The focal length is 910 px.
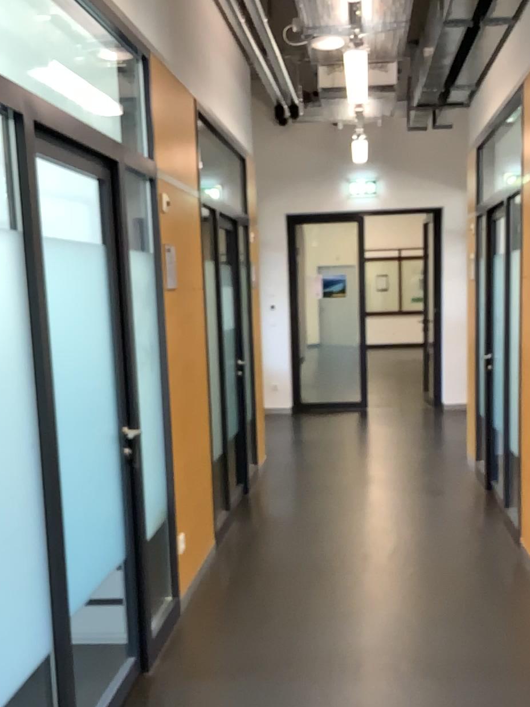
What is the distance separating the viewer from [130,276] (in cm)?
362

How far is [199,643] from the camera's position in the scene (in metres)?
4.00

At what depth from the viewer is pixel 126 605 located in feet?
12.1

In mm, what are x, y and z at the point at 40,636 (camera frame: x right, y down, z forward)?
(-649, 818, 2630)

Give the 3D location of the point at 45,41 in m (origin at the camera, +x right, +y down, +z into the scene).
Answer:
(-1.05, -1.49, 4.55)

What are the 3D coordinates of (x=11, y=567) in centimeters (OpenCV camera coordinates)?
(-67, 56, 241)

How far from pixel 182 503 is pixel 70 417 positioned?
1.15 meters

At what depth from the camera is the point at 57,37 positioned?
459 cm

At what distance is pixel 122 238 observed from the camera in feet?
11.9

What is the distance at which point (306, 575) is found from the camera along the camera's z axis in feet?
16.0

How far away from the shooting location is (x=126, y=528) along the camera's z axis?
370cm

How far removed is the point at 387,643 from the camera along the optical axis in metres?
3.88

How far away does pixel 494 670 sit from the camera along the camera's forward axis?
3569 mm
